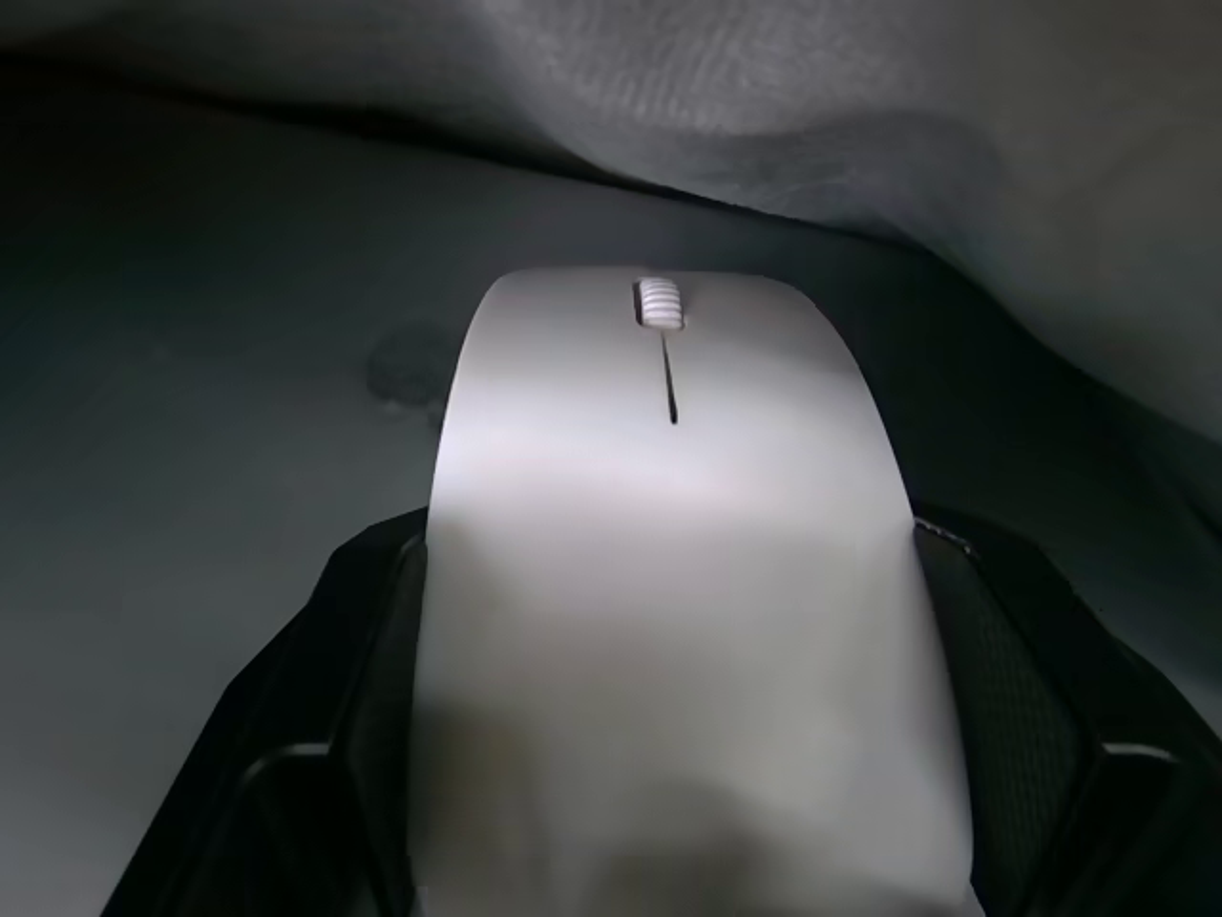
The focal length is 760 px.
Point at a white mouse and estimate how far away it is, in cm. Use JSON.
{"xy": [684, 711], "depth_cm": 7.2}
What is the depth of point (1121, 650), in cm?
6.4
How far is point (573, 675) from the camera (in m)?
0.073
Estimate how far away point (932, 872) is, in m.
0.070
